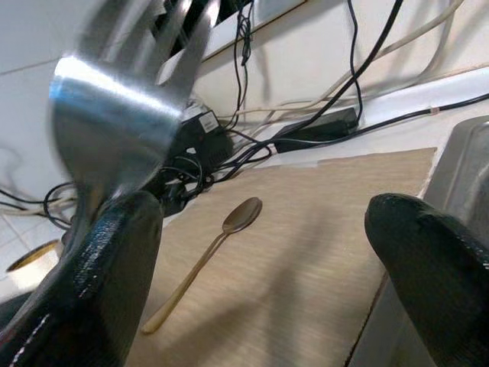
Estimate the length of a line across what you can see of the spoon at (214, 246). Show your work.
True span: about 19.0 cm
Opposite edges: (141, 330), (258, 198)
Span in pixels = sqrt((258 - 141)^2 + (330 - 198)^2) = 176 px
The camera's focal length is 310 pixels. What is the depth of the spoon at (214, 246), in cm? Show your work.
Distance from the camera = focal length * true span / span in pixels = 310 * 19.0 / 176 = 33.5 cm
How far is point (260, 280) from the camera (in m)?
0.243
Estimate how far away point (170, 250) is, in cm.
37.1
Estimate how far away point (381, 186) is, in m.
0.295
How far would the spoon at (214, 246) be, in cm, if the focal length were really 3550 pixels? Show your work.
Distance from the camera = focal length * true span / span in pixels = 3550 * 19.0 / 176 = 383.2 cm
